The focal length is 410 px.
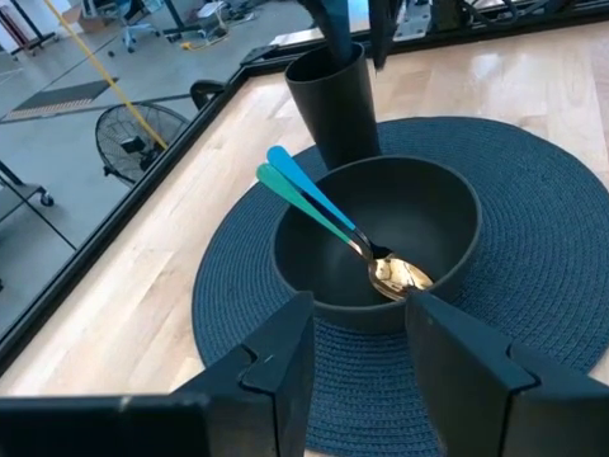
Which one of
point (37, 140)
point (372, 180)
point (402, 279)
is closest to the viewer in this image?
point (402, 279)

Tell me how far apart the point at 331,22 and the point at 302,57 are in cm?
6.5

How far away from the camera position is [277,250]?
0.986 ft

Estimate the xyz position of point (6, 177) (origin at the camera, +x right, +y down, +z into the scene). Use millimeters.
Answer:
(-2104, -363, 2959)

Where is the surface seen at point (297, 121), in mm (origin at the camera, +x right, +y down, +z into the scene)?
(-10, -153, 591)

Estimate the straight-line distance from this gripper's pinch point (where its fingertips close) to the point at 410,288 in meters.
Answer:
0.20

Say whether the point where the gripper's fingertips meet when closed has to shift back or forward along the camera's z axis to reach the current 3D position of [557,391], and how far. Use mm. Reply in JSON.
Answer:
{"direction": "back", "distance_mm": 54}

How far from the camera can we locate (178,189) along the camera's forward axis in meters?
0.56

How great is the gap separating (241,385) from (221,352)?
0.30m

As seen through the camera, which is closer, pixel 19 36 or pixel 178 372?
pixel 178 372

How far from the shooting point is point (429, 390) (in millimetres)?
88

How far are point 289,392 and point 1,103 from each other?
20.048 feet

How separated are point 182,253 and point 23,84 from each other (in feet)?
19.95

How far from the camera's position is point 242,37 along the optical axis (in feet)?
12.64

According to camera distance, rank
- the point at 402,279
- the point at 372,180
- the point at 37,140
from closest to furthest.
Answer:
the point at 402,279 < the point at 372,180 < the point at 37,140

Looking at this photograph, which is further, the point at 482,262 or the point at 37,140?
the point at 37,140

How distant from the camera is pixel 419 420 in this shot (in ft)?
0.83

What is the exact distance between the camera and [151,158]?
1.84 metres

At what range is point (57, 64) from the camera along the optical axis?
5353 mm

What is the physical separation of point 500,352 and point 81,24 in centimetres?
690.7

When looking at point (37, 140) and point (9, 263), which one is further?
point (37, 140)

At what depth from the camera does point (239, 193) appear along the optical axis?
509mm

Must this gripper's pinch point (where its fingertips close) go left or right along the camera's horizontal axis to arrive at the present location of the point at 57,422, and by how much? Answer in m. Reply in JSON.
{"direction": "left", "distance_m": 0.036}

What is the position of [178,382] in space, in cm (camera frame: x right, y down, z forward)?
(-10.3, 12.6, 33.7)

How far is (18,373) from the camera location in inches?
16.07

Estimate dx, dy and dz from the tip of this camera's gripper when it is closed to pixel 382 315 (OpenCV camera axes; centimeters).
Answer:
(3.4, 3.3, 14.0)

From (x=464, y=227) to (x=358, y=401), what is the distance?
14.0 centimetres
